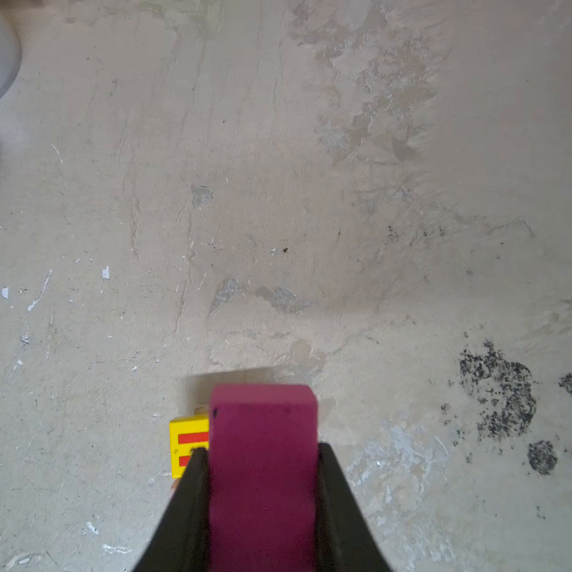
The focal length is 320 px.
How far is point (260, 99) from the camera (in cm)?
25.3
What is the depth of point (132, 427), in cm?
20.9
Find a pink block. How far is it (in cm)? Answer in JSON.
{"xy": [262, 455], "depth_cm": 8.2}
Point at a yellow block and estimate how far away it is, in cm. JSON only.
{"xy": [189, 437], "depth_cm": 18.0}
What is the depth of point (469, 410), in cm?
20.9
